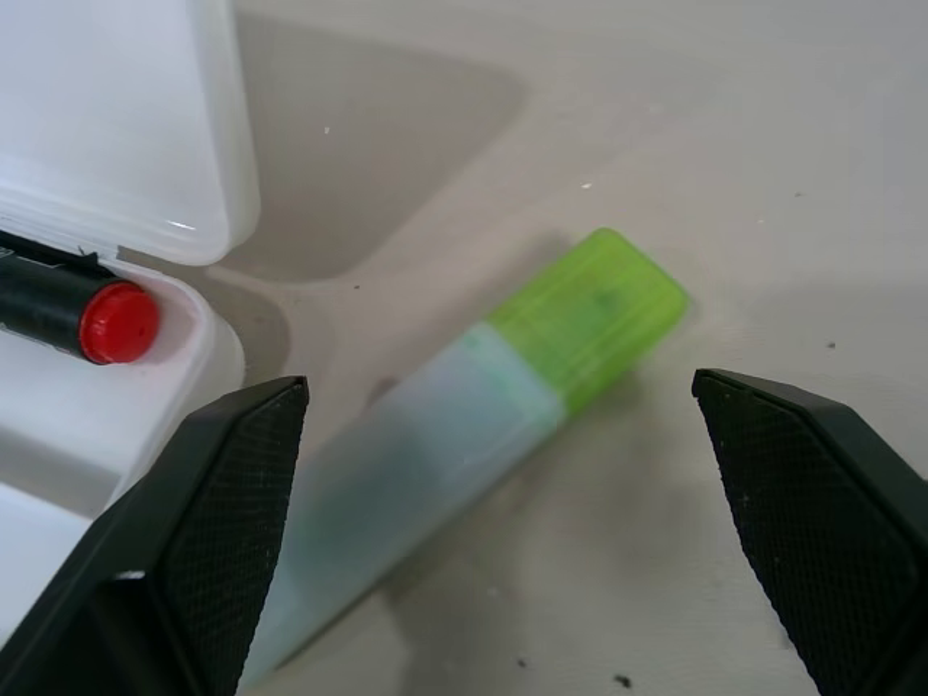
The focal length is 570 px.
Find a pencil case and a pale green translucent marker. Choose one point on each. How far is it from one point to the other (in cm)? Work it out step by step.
Pencil case: pixel (116, 190), depth ≈ 12.1 cm
Pale green translucent marker: pixel (479, 421), depth ≈ 10.3 cm
Difference across the image ≈ 9.1 cm
Depth difference = 12.1 - 10.3 = 1.8 cm
Distance = √(difference across the image² + depth difference²) = √(9.1² + 1.8²) = 9.3 cm
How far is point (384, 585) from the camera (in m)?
0.107
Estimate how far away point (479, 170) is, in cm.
14.8
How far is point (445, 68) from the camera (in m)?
0.163
